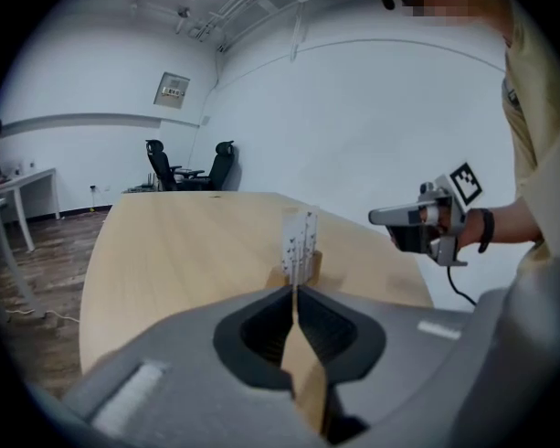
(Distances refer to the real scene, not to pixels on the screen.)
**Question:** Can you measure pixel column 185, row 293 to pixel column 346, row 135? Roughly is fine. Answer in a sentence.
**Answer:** In the real scene, pixel column 185, row 293 and pixel column 346, row 135 are separated by 39 in, point to point.

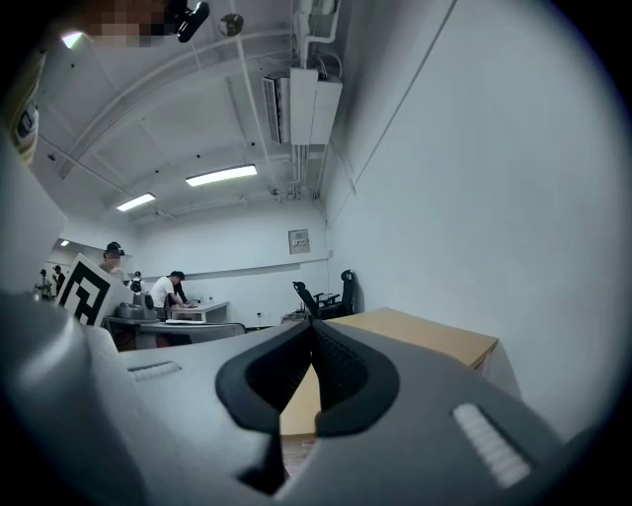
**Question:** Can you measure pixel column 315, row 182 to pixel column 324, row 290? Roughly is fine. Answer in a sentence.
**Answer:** In the real scene, pixel column 315, row 182 and pixel column 324, row 290 are separated by 89 in, point to point.

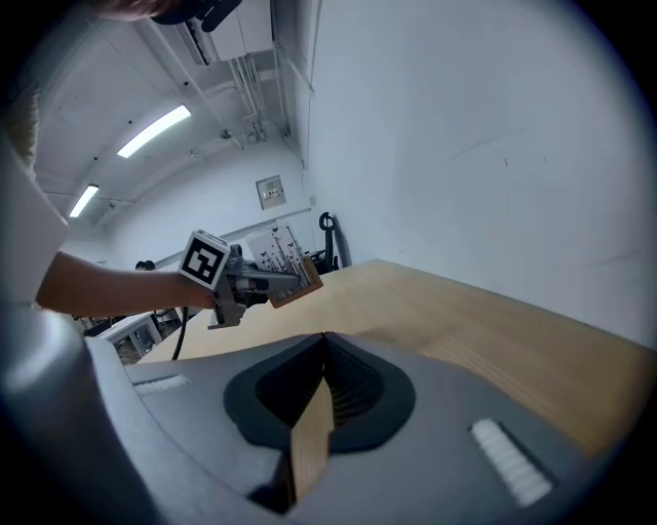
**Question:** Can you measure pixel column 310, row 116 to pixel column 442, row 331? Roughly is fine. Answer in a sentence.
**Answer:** In the real scene, pixel column 310, row 116 and pixel column 442, row 331 are separated by 67 in, point to point.

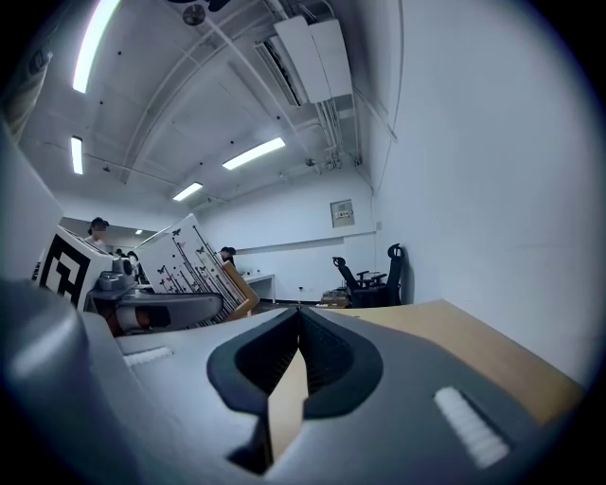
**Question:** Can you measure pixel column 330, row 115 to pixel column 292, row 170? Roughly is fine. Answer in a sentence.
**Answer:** In the real scene, pixel column 330, row 115 and pixel column 292, row 170 are separated by 56 in, point to point.

